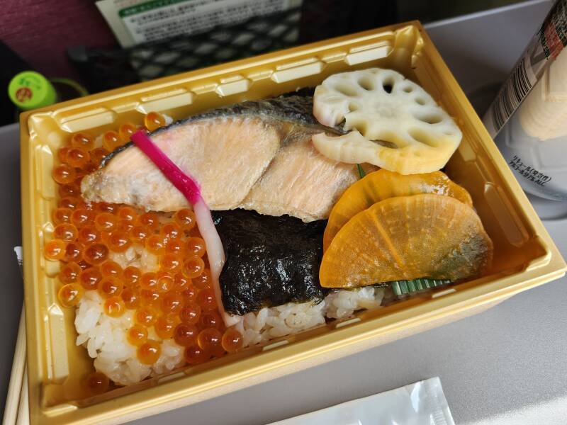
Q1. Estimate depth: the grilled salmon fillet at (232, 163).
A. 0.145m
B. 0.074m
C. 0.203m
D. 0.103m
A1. C.

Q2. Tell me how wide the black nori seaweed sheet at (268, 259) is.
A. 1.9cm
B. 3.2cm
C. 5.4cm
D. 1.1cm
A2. B.

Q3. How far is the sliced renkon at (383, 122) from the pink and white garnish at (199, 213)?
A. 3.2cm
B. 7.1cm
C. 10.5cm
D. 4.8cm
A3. B.

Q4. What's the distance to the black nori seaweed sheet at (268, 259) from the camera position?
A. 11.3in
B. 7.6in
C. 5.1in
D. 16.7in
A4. B.

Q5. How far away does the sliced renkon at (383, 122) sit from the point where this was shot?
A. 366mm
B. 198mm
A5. B.

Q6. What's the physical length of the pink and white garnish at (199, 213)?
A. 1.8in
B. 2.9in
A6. B.

